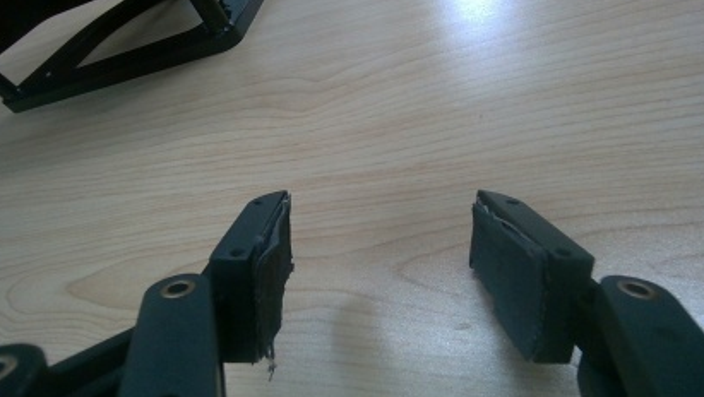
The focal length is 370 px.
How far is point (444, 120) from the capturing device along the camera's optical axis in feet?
0.52

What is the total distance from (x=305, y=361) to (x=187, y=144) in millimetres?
152

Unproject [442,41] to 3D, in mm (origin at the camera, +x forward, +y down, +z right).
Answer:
(194, -82, 48)

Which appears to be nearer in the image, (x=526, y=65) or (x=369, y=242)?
(x=369, y=242)

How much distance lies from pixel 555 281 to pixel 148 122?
26.2cm

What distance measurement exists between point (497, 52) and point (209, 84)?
184mm

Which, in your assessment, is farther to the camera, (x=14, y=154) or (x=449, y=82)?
(x=14, y=154)

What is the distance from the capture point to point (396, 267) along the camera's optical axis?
12.4 cm

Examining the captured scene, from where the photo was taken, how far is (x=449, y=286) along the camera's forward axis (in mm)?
114

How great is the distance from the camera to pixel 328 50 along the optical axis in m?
0.23

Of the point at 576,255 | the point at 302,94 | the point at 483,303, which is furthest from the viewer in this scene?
the point at 302,94

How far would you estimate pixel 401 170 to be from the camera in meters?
0.15

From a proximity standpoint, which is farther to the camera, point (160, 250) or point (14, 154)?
point (14, 154)

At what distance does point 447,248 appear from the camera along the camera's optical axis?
0.400 feet

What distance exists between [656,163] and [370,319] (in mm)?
102

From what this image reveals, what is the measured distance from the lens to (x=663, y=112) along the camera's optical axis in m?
0.13

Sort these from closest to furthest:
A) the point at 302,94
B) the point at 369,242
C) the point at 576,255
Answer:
the point at 576,255 → the point at 369,242 → the point at 302,94

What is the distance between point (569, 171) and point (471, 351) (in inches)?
2.71

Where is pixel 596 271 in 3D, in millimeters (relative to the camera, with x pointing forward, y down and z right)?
(103, 20, 68)

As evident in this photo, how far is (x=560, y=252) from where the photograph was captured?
0.218ft

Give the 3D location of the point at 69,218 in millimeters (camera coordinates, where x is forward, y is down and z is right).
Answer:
(208, 11, -159)

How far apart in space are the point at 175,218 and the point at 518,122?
6.18 inches

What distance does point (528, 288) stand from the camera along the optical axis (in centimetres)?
7.0
